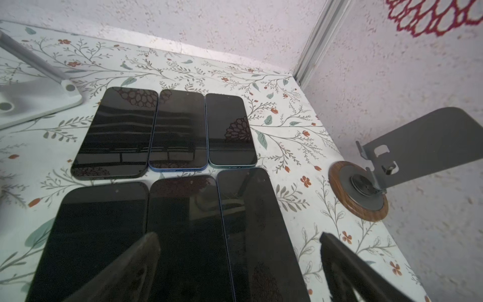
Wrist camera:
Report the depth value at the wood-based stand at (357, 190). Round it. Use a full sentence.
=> From the viewpoint of this photo, the wood-based stand at (357, 190) is 25 cm away.
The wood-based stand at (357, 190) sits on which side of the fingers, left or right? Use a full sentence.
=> To bring the tool in line with the wood-based stand at (357, 190), nudge it right.
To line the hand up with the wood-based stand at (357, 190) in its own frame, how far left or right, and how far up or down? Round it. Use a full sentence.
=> In the gripper's own frame, pointing the fingers straight at the wood-based stand at (357, 190) calls for a shift of 18 cm right and 8 cm down.
